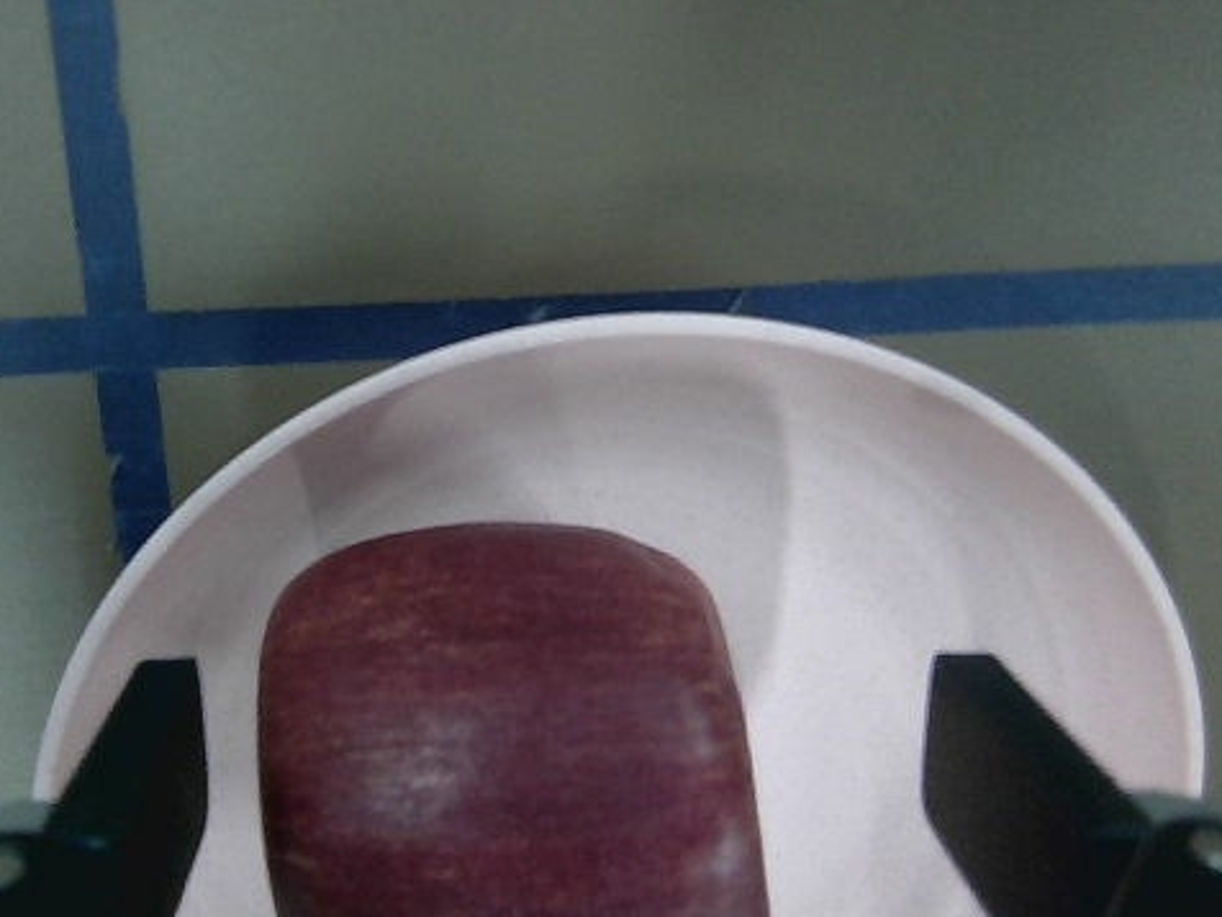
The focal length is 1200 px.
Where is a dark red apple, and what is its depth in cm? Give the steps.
Pixel: (509, 800)
Edges: (263, 771), (750, 771)
Apparent size = 750 - 263 = 487 px
Physical size ≈ 6.0 cm
Depth = focal length * physical size / apparent size = 1200 * 6.0 / 487 = 14.8 cm
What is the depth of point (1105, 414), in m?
0.21
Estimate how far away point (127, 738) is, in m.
0.12
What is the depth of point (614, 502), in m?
0.20
